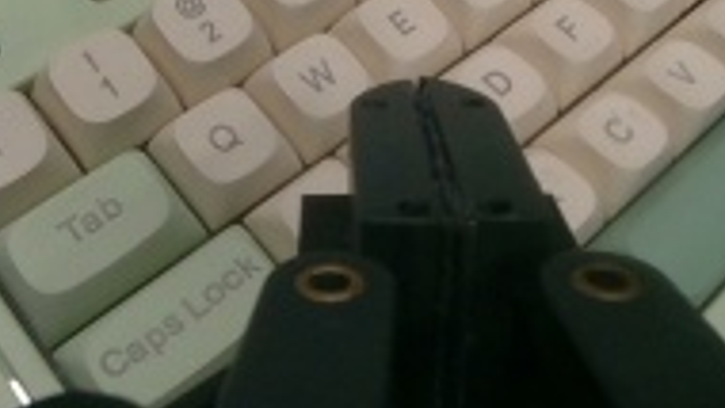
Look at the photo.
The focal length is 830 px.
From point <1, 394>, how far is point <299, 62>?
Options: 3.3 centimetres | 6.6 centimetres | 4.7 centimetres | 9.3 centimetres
6.6 centimetres
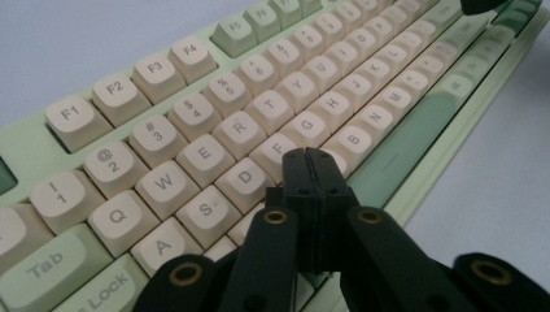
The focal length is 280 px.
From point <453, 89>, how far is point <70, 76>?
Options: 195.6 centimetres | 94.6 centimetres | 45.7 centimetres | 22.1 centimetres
22.1 centimetres
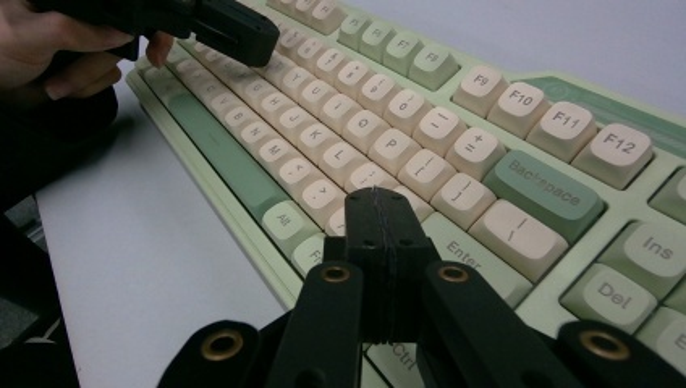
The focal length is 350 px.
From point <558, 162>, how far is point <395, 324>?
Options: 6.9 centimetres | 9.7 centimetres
9.7 centimetres
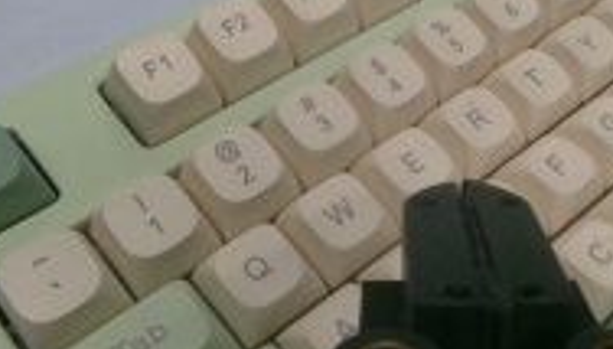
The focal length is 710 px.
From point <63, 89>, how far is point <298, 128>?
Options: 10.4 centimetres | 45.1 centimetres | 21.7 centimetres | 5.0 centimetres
5.0 centimetres
